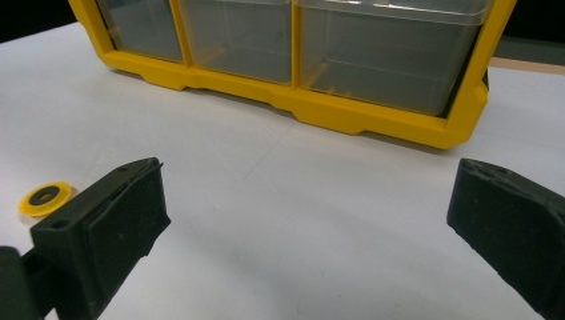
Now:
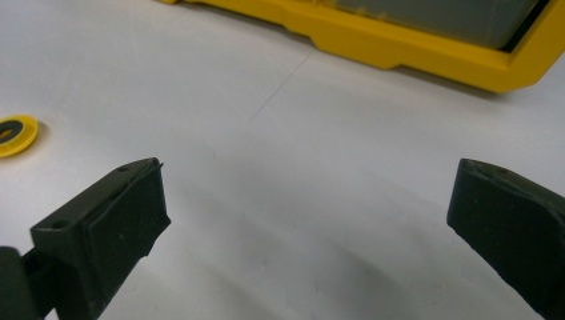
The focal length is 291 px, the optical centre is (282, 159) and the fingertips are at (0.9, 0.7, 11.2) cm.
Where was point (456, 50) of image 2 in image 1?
[405, 117]
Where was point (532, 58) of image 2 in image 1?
[459, 121]
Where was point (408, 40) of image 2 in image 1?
[367, 112]
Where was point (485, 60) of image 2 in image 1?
[428, 124]
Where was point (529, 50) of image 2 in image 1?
[455, 115]
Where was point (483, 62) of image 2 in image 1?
[426, 126]
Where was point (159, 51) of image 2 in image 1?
[170, 127]
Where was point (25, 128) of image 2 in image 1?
[61, 192]
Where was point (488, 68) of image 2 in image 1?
[430, 130]
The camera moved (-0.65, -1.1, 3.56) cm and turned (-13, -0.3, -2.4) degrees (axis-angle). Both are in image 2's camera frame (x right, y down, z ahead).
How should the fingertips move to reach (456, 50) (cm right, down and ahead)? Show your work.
Match in image 1: (405, 117)
Lens distortion: small
Without the rotation = (405, 117) rotated by (13, 0.3, 2.4) degrees = (417, 52)
Disparity in x = 417 - 456 = -39 px
Pixels from centre = 417 - 282 = 135 px
Depth = (focal length * move right - pixels from centre * move ahead) / disparity = (291 * (-0.65) - 135 * 3.56) / (-39) = (-189.15 - 480.6) / (-39) = -669.75 / (-39) = 17.2 cm
Right of the camera ~ 10.4 cm
Down from the camera ~ -6.6 cm
From the fingertips = (right, down, depth) - fingertips = (10.4, -6.6, 17.2) - (0.9, 0.7, 11.2) = (9.5, -7.3, 6.0) cm
Between the fingers? no
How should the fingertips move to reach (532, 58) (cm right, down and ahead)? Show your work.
Match in image 1: (459, 121)
Lens distortion: small
Without the rotation = (459, 121) rotated by (13, 0.3, 2.4) degrees = (474, 58)
Disparity in x = 474 - 532 = -58 px
Pixels from centre = 474 - 282 = 192 px
Depth = (focal length * move right - pixels from centre * move ahead) / disparity = (291 * (-0.65) - 192 * 3.56) / (-58) = (-189.15 - 683.52) / (-58) = -872.67 / (-58) = 15.0 cm
Right of the camera = (x - centre x) * depth / focal length = (532 - 282) * 15.0 / 291 = 12.9 cm
Down from the camera = (y - centre y) * depth / focal length = (58 - 159) * 15.0 / 291 = -5.2 cm
From the fingertips = (right, down, depth) - fingertips = (12.9, -5.2, 15.0) - (0.9, 0.7, 11.2) = (12.0, -5.9, 3.8) cm
Between the fingers? no
